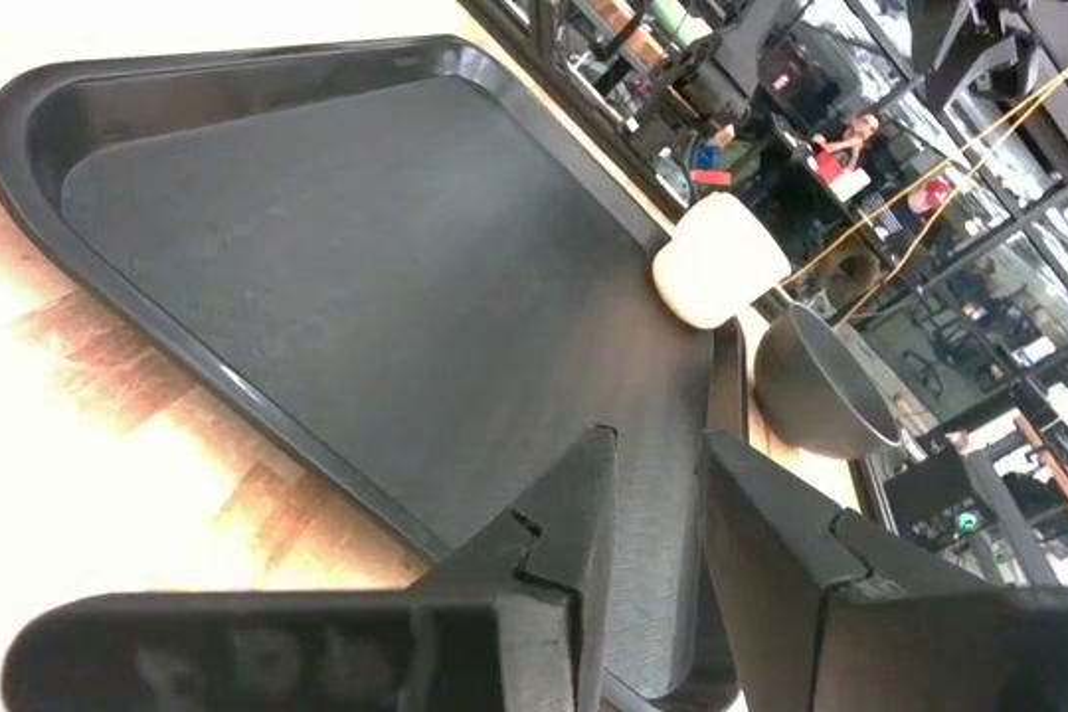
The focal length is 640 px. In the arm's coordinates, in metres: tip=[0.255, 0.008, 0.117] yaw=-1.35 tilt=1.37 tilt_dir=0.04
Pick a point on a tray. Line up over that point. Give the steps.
Tray: at (335, 218)
Where the gripper would land: below the image
Error right in the image ≈ -0.077 m
Error up in the image ≈ 0.207 m
Image right, in the arm's axes = (cos(yaw), sin(yaw)) = (cos(-1.35), sin(-1.35)) = (0.219, -0.976)
Image up, in the arm's axes = (-sin(yaw), cos(yaw)) = (0.976, 0.219)
Move = error right · image right + error up · image up = -0.077 · (0.219, -0.976) + 0.207 · (0.976, 0.219) = (0.185, 0.120) m
Goal = tip + move = (0.255, 0.008) + (0.185, 0.120) = (0.440, 0.128) m
Distance to move = √(0.185² + 0.120²) = 0.221 m
Lined up before the move (within 0.02 m)? 0.221 ≥ 0.02, so no
